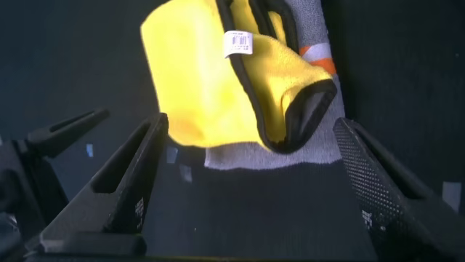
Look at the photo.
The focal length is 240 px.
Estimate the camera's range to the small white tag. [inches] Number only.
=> 6.9
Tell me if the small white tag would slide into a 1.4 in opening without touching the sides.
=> yes
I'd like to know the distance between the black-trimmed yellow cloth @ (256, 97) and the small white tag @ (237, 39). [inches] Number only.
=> 1.8
